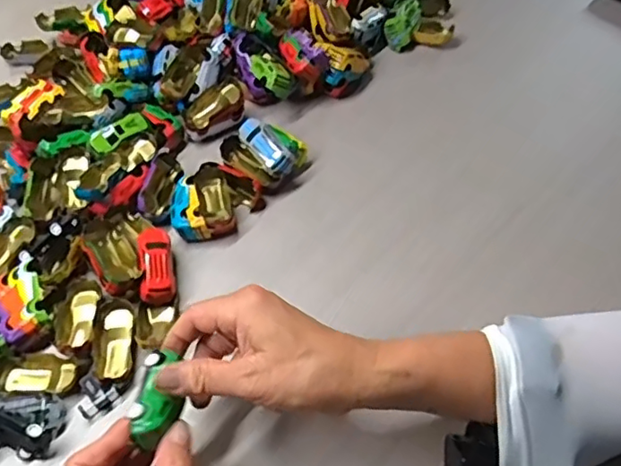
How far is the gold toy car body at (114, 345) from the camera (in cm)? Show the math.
Edge pixels: (116, 307), (113, 383)
Actual size ≈ 5.9 cm
Apparent size = √((116 − 113)² + (383 − 307)²) = 76 px
Focal length ≈ 590 px
Depth = focal length × actual size ÷ apparent size = 590 × 5.9 ÷ 76 = 45.8 cm
